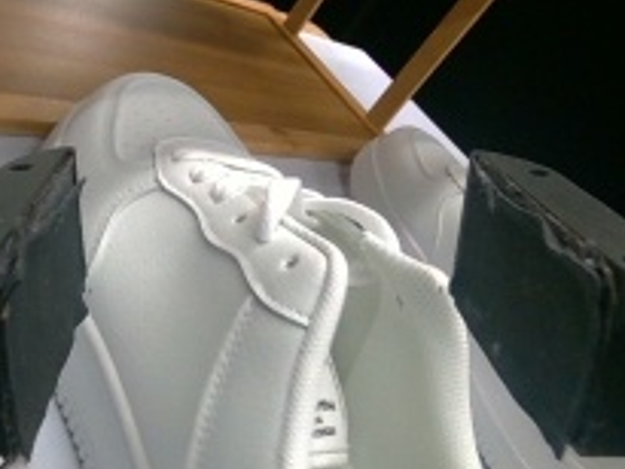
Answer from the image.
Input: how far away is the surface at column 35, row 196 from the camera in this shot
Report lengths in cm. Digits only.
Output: 8.4
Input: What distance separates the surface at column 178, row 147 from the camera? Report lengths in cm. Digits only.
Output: 24.1
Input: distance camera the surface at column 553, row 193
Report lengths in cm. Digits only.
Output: 9.9
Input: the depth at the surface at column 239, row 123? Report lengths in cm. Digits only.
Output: 42.3
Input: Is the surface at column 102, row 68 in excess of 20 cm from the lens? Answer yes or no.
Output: Yes.
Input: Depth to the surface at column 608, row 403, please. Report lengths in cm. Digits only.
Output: 8.7
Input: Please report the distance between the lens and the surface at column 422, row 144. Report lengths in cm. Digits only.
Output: 45.6
